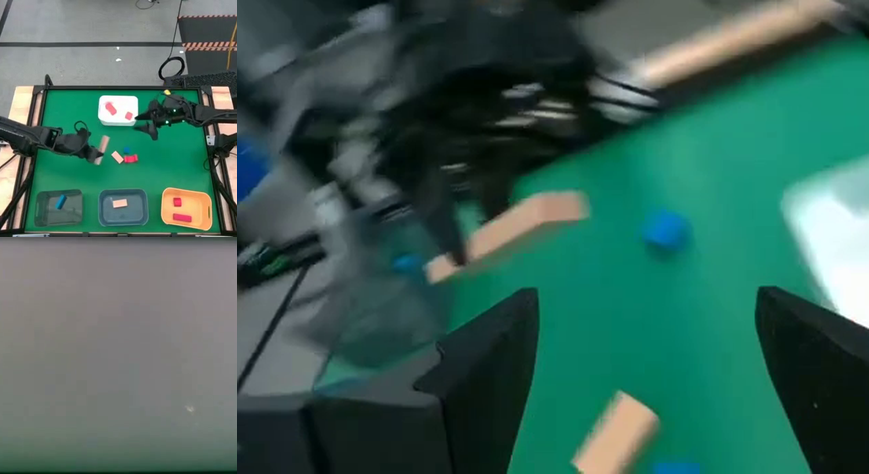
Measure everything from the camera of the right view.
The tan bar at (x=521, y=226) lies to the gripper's left.
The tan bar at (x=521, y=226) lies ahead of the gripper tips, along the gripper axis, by 6in.
